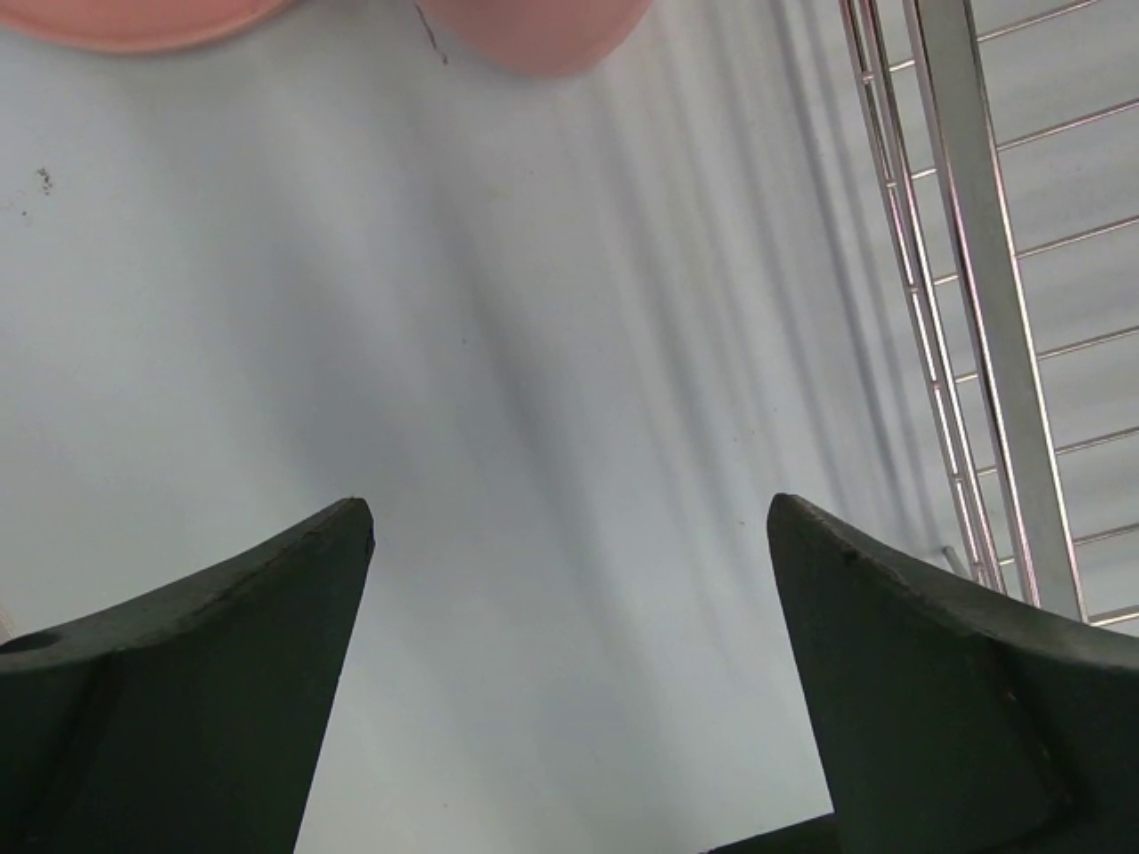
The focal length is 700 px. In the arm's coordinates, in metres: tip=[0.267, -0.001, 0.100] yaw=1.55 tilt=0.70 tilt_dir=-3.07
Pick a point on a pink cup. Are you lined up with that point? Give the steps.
Pink cup: at (536, 36)
Where the gripper would land, going straight down: (590, 435)
Gap right in the picture ≈ -0.016 m
Gap up in the picture ≈ 0.124 m
Picture right, in the arm's axes = (cos(yaw), sin(yaw)) = (cos(1.55), sin(1.55)) = (0.021, 1.000)
Picture up, in the arm's axes = (-sin(yaw), cos(yaw)) = (-1.000, 0.021)
Move = gap right × picture right + gap up × picture up = -0.016 × (0.021, 1.000) + 0.124 × (-1.000, 0.021) = (-0.124, -0.013) m
Goal = tip + move = (0.267, -0.001) + (-0.124, -0.013) = (0.143, -0.014) m
Distance to move = √((-0.124)² + (-0.013)²) = 0.125 m
Lined up (within 0.02 m)? 0.125 ≥ 0.02, so no
